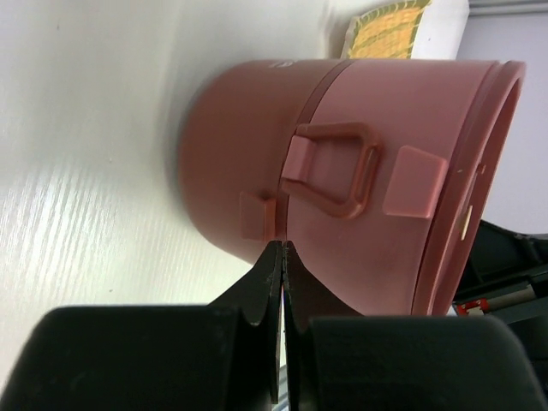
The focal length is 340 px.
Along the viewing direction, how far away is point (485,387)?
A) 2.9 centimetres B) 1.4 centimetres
A
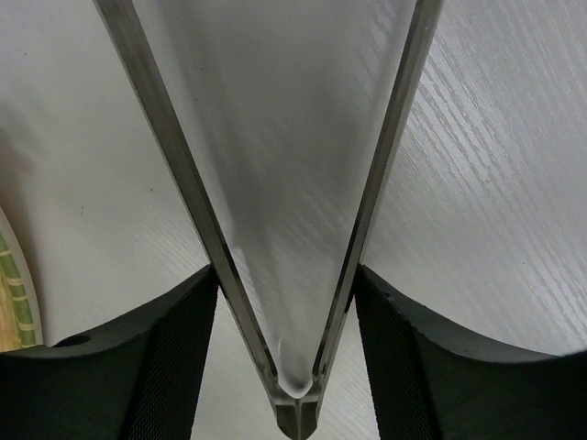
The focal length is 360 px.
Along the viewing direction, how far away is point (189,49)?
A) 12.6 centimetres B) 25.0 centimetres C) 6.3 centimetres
A
